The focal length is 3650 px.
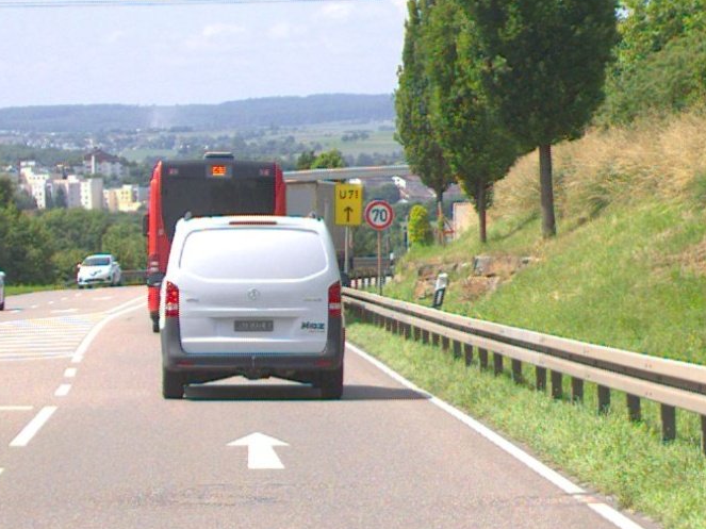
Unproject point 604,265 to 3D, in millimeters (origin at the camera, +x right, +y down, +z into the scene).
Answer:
(4130, 15, 59980)

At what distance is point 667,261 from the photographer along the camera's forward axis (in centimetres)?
5387

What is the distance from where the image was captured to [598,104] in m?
69.2

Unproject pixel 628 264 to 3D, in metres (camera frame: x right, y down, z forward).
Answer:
(4.25, 0.00, 56.26)

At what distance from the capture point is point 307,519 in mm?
20425

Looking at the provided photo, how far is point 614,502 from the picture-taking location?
21.8 m

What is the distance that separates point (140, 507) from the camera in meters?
21.7

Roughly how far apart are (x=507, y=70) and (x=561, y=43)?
159 centimetres

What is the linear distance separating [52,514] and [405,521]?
2011mm

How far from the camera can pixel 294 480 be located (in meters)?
24.0

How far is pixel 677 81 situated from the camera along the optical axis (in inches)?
3086

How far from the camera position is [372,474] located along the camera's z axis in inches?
975

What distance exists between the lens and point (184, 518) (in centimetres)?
2052

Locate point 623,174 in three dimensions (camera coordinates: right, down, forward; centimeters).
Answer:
(535, -177, 7202)
